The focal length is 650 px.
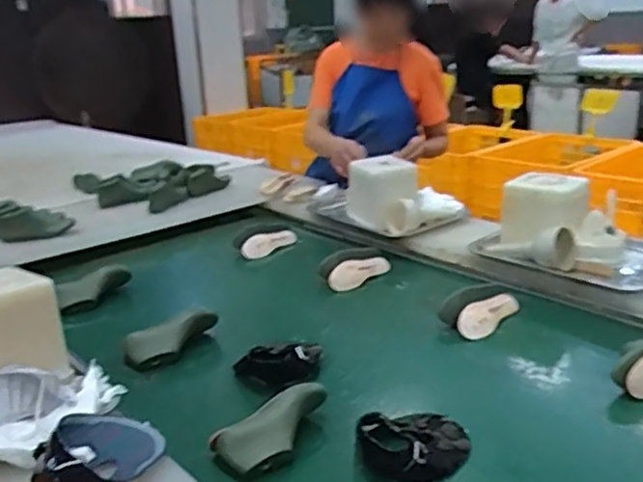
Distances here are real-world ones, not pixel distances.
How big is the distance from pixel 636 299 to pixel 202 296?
1.115 m

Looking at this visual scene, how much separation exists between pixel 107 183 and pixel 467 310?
1.408 metres

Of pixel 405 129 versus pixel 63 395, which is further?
pixel 405 129

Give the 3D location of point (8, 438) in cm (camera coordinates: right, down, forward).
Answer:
(-39.9, 25.2, 83.0)

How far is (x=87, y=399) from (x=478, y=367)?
0.668 m

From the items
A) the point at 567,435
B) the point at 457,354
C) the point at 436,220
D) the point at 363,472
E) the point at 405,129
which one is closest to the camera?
the point at 363,472

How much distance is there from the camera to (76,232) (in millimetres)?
1861

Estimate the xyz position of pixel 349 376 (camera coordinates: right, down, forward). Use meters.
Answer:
(0.049, 0.235, 1.130)

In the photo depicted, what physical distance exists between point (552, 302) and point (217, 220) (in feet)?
3.504

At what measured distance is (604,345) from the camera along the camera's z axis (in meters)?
1.212

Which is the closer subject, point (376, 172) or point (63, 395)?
point (63, 395)

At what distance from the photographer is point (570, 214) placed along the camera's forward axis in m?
1.460

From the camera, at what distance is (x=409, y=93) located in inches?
90.15

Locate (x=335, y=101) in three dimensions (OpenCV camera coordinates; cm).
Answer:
(4.9, -48.9, 228.5)

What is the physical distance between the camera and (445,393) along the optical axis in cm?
109.1

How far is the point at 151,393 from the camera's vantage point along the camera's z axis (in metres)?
1.099

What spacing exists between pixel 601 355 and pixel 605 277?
29.6 centimetres

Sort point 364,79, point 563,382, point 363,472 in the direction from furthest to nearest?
point 364,79 > point 563,382 > point 363,472

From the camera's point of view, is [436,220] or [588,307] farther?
[436,220]

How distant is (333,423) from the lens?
3.193 ft

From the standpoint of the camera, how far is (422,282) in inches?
61.94

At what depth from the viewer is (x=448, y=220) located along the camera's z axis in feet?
5.889

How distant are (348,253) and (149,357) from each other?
1.984 feet
